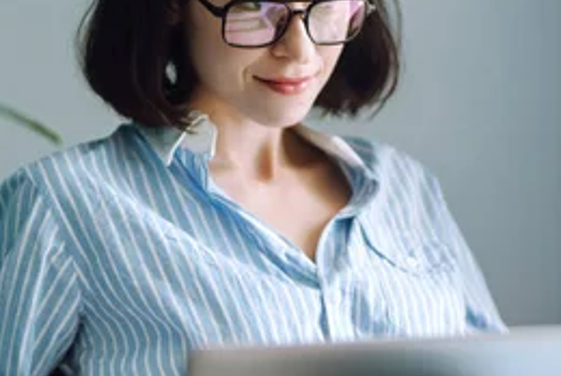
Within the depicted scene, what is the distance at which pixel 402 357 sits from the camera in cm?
96

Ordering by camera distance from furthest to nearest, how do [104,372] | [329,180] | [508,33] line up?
[508,33]
[329,180]
[104,372]

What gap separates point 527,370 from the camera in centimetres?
100

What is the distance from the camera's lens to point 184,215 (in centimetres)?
140

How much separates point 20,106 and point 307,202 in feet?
2.00

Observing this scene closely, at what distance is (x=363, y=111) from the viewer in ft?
6.31

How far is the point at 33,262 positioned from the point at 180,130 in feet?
0.80

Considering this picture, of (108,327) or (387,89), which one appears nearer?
(108,327)

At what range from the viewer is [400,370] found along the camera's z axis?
3.19ft

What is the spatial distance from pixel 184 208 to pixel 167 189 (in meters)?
0.03

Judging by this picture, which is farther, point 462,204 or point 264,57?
point 462,204

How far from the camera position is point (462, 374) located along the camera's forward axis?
99cm

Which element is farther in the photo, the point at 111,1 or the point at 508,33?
the point at 508,33

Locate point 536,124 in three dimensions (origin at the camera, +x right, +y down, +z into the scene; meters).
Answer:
(0.39, -0.10, 1.92)

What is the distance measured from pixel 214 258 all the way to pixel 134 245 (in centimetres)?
9

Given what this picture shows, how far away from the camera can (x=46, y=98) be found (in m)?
1.93

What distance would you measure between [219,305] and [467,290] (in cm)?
39

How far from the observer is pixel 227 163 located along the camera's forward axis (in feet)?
4.93

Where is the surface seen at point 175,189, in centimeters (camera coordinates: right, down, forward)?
(-12, 0, 142)

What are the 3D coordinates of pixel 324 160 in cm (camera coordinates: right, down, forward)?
(6, -3, 162)

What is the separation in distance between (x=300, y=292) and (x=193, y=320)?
13 centimetres

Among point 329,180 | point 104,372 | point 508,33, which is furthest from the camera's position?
point 508,33

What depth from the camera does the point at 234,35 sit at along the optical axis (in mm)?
1344
